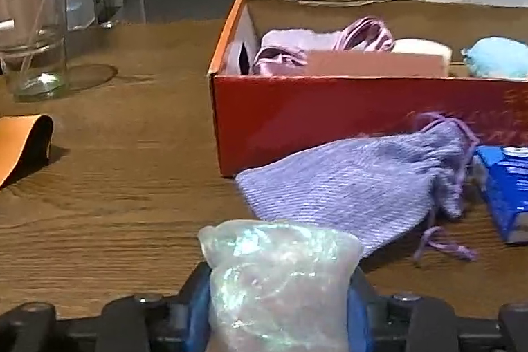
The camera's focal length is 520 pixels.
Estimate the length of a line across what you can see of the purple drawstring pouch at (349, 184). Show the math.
True span ≈ 13.2 cm
Edges: (236, 181), (463, 187)
Span in the image = √((463 - 236)² + (187 - 181)²) = 227 px
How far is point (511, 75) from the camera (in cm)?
43.5
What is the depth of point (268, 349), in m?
0.123
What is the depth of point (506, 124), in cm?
31.1
